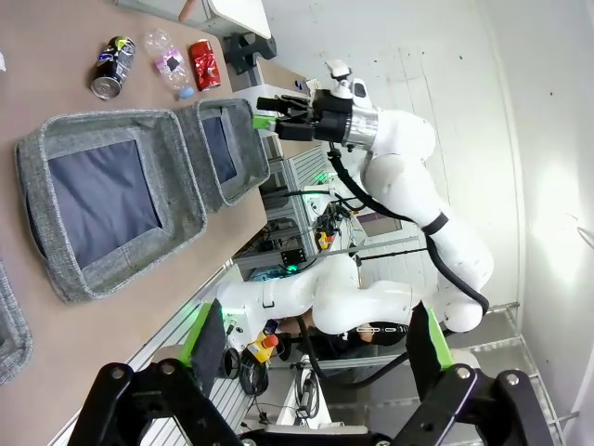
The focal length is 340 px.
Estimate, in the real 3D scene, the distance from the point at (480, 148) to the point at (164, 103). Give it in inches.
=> 122 in
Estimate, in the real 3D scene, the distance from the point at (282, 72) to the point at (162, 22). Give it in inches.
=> 65 in
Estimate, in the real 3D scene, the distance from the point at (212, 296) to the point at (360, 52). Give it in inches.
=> 111 in
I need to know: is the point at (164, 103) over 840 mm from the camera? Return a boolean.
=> false
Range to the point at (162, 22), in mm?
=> 630 mm
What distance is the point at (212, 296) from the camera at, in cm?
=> 92 cm
